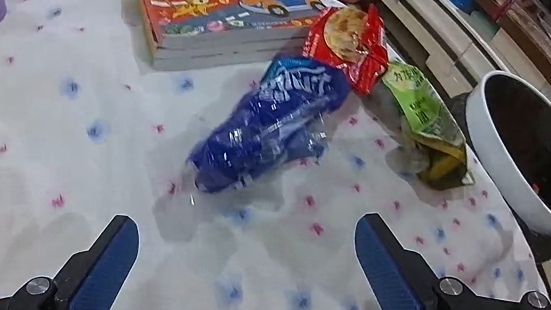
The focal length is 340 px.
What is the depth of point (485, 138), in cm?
23.7
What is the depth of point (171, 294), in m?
0.15
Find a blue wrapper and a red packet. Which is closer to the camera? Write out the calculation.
Blue wrapper: at (273, 124), depth ≈ 16.2 cm
Red packet: at (346, 37), depth ≈ 24.0 cm
Comparison: 16.2 < 24.0
Closer to the camera: blue wrapper
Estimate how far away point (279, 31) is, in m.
0.25
